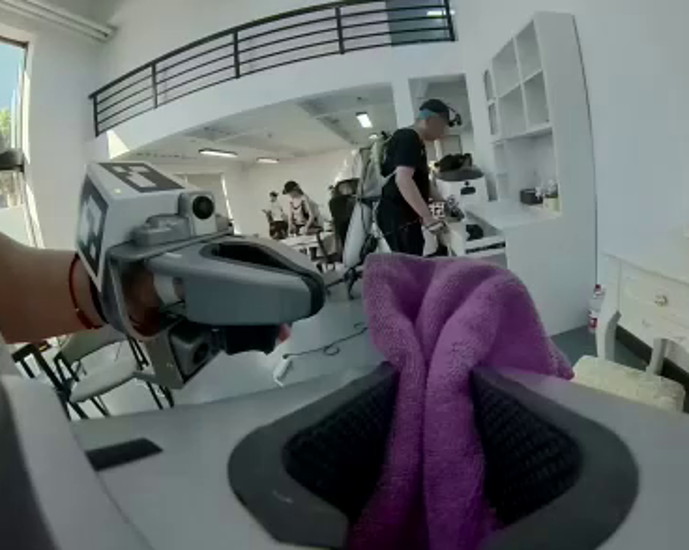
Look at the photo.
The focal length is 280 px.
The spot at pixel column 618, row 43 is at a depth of 22.8 inches.
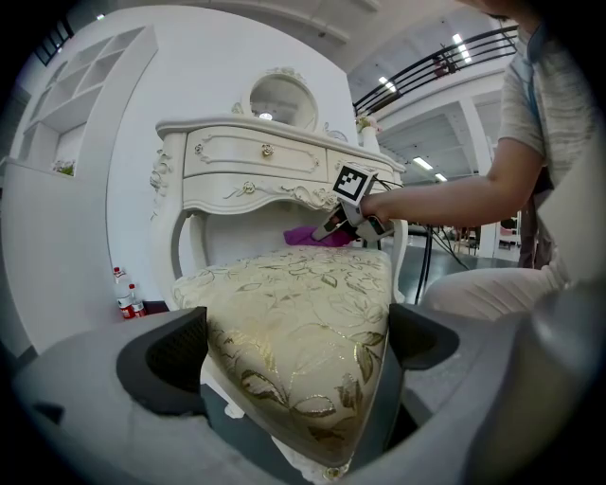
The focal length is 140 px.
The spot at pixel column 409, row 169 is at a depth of 155.0 inches.
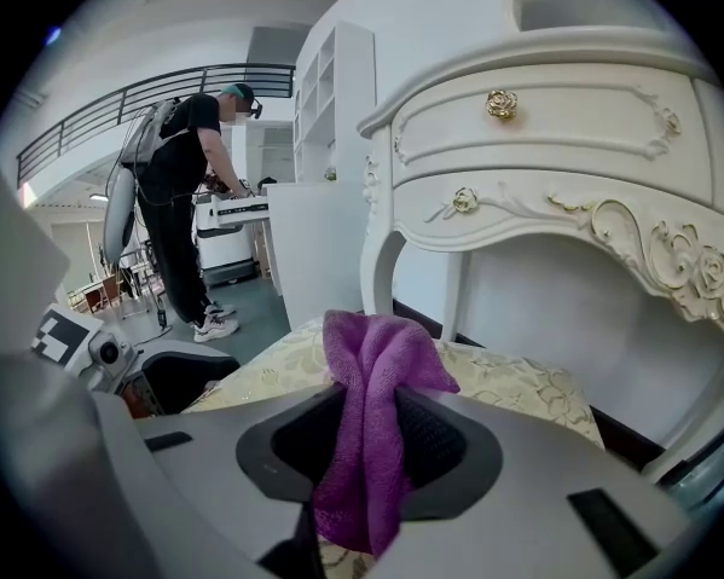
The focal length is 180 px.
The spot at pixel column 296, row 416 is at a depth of 2.5 inches.
